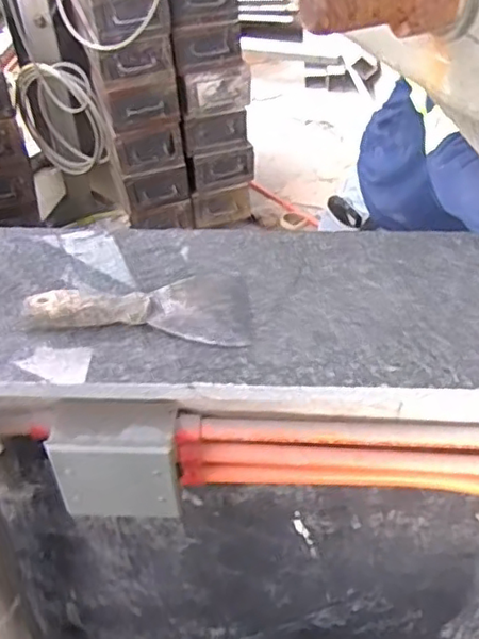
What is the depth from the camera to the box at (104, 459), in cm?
65.8
